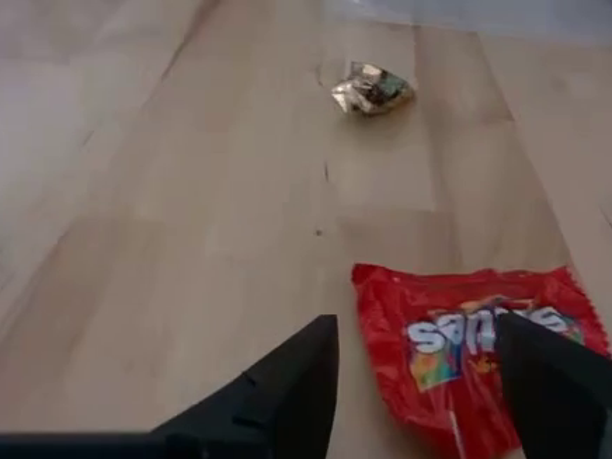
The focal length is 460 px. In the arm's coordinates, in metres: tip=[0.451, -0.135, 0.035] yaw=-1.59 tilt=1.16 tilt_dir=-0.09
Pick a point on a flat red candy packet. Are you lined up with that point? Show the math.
Flat red candy packet: at (480, 344)
Where the gripper would land if lowered vertically: (397, 376)
Gap right in the image ≈ 0.022 m
Gap up in the image ≈ 0.007 m
Image right, in the arm's axes = (cos(yaw), sin(yaw)) = (cos(-1.59), sin(-1.59)) = (-0.019, -1.000)
Image up, in the arm's axes = (-sin(yaw), cos(yaw)) = (1.000, -0.019)
Move = gap right × image right + gap up × image up = 0.022 × (-0.019, -1.000) + 0.007 × (1.000, -0.019) = (0.007, -0.022) m
Target = tip + move = (0.451, -0.135) + (0.007, -0.022) = (0.458, -0.157) m
Length of the move = √(0.007² + (-0.022)²) = 0.023 m
Lined up (within 0.02 m)? 0.023 ≥ 0.02, so no
